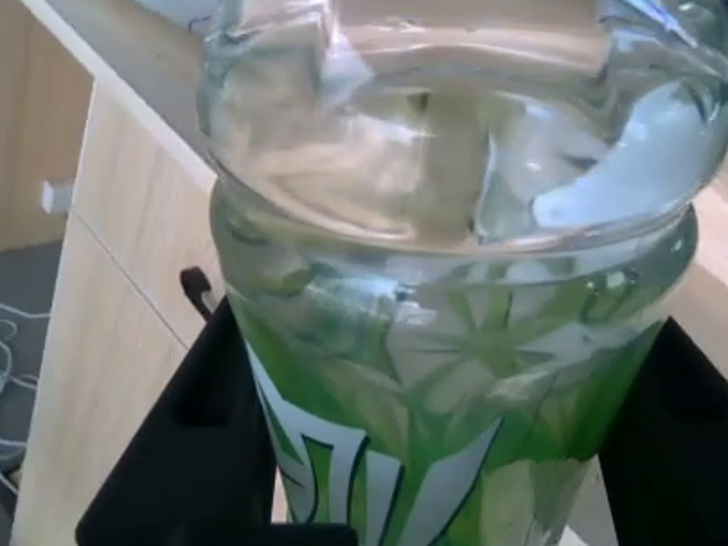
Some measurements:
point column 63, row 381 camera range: 60 cm
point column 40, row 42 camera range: 118 cm
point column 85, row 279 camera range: 52 cm
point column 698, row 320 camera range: 59 cm
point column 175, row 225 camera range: 42 cm
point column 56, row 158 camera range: 138 cm
